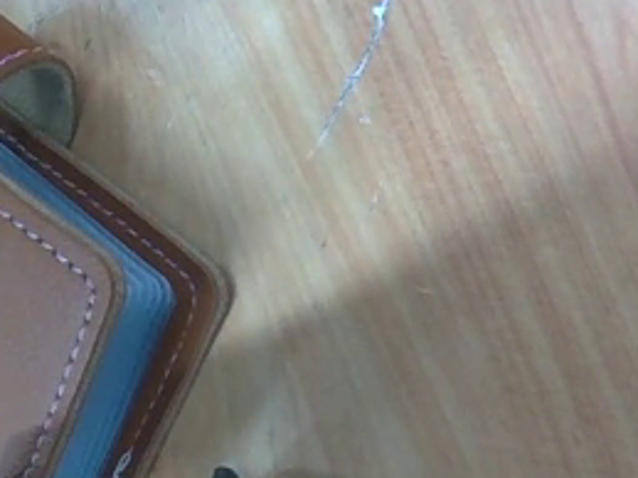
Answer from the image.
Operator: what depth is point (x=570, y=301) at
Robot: 12.5 cm
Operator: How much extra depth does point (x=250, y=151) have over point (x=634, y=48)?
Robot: 2.9 cm
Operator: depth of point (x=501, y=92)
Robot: 12.9 cm
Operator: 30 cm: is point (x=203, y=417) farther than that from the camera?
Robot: no
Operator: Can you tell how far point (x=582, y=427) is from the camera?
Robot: 12.5 cm
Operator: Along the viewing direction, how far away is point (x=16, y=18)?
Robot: 17.6 cm
